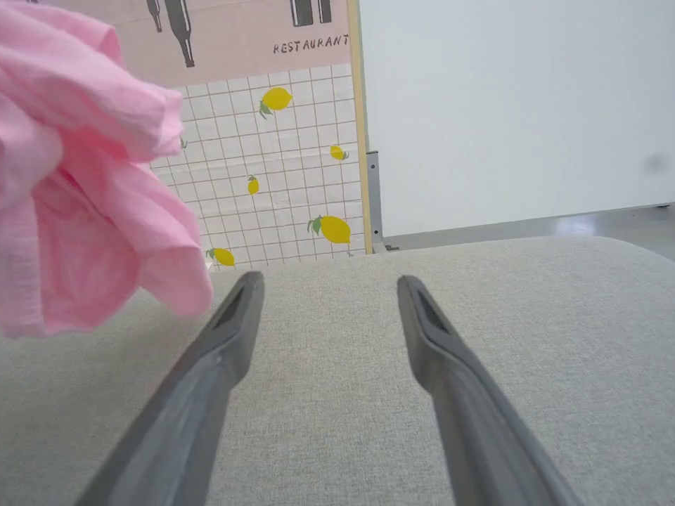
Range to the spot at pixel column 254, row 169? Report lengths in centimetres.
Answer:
Looks like 89.5 centimetres.
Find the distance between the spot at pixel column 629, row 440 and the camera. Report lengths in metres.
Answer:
Estimated at 0.211 metres.
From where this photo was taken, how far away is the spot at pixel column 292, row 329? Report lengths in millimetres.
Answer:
Roughly 332 millimetres from the viewpoint.
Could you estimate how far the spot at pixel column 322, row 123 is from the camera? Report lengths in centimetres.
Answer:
85.4 centimetres.
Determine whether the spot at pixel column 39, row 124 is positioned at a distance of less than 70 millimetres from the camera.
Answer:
no
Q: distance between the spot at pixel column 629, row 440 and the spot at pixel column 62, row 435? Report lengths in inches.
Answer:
Around 15.2 inches.
